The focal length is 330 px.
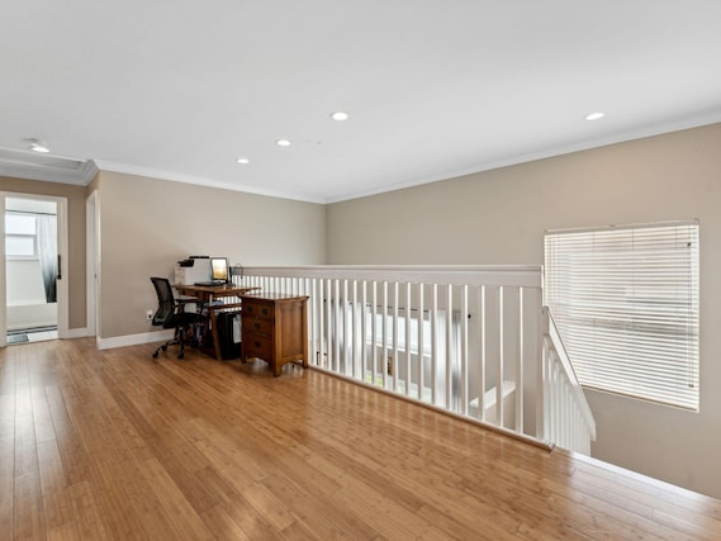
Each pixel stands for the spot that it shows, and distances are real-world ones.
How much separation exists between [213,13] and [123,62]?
864 millimetres

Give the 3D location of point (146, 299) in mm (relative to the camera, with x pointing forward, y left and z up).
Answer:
(4511, 2994, -408)

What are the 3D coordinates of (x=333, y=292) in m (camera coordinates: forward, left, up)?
(3.30, 0.27, -0.21)

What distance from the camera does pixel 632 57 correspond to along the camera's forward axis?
7.28 feet

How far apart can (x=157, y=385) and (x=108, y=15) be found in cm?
270

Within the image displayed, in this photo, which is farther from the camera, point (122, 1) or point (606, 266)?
point (606, 266)

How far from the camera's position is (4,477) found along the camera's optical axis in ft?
5.33

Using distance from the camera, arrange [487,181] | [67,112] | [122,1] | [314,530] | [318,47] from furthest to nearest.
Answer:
[487,181]
[67,112]
[318,47]
[122,1]
[314,530]

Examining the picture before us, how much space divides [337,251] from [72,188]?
4.37 metres

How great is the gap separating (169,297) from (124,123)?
1857 millimetres

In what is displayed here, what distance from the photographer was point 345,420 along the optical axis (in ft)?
7.51

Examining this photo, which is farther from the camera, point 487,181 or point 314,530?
point 487,181

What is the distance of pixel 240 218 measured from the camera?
18.1ft

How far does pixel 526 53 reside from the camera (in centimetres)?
216

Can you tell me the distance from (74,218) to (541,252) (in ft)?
21.4

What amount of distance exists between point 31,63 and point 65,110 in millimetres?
738

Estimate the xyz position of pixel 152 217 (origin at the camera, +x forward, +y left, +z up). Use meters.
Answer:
(4.53, 2.92, 0.74)

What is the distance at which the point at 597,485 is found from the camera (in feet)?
5.37

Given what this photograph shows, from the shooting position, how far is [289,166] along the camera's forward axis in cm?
455

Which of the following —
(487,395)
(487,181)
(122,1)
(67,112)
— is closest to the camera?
(122,1)

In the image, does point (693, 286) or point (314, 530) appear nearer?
point (314, 530)

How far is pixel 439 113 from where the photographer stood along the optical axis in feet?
9.86

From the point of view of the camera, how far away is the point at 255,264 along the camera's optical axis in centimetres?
571
